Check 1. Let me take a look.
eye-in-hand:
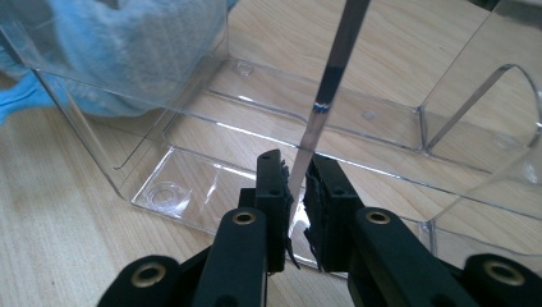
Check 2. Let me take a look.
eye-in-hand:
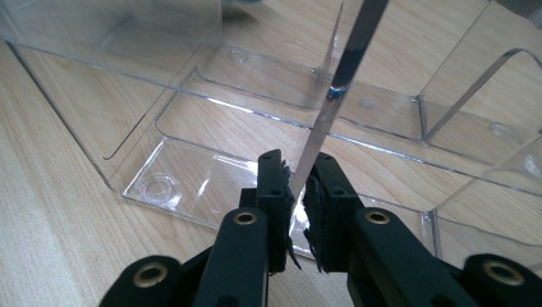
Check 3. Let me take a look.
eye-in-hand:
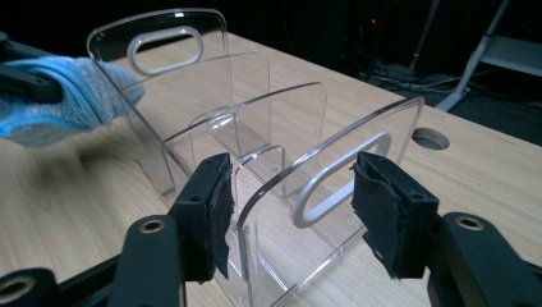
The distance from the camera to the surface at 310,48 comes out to 1661 mm.
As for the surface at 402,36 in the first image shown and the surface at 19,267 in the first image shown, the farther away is the surface at 402,36 in the first image shown.
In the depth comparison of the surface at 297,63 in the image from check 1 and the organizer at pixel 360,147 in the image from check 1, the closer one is the organizer at pixel 360,147 in the image from check 1.
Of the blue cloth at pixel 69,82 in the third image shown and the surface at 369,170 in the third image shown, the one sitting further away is the blue cloth at pixel 69,82 in the third image shown.
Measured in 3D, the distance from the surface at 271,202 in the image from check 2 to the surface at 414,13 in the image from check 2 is 331 mm.
